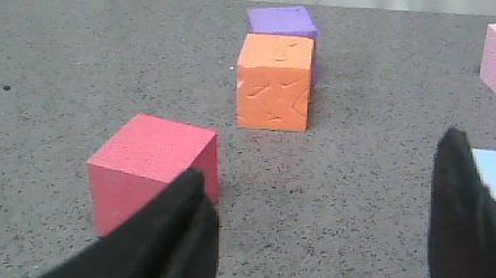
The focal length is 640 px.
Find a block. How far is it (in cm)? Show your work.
Position in the image: (151, 150)
Endpoints: (90, 184), (216, 147)
Size in pixels = √((216 − 90)² + (184 − 147)²) = 131 px
True size ≈ 8.1 cm
Depth = focal length × true size / size in pixels = 640 × 8.1 / 131 = 39.6 cm
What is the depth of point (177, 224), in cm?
9.7
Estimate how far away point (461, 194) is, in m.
0.106
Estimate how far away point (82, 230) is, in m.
0.431
